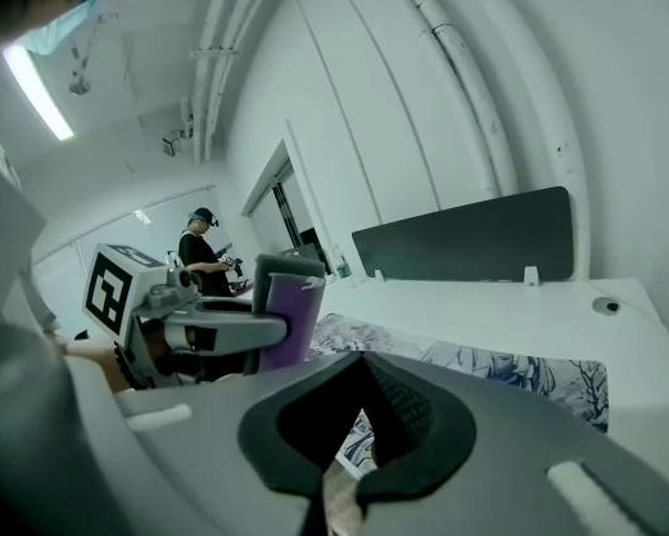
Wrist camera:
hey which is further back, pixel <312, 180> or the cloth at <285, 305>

Pixel <312, 180> sits farther back.

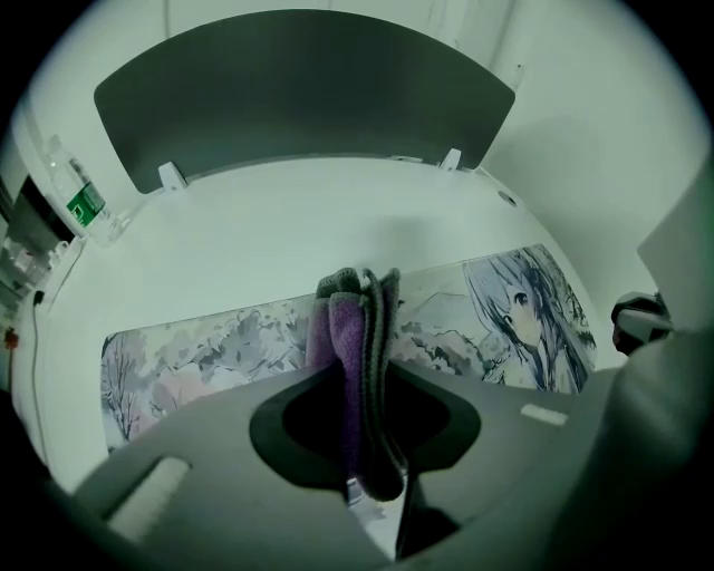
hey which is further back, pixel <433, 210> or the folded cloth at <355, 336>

Pixel <433, 210> sits farther back.

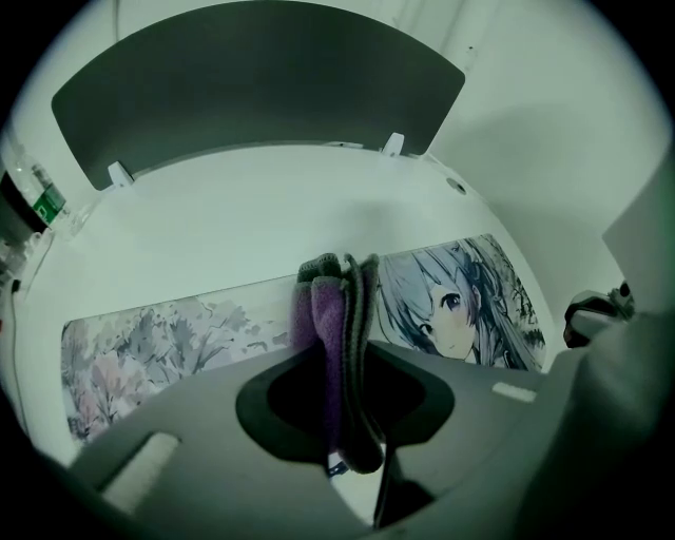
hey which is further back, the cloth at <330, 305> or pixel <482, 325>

Pixel <482, 325> sits farther back.

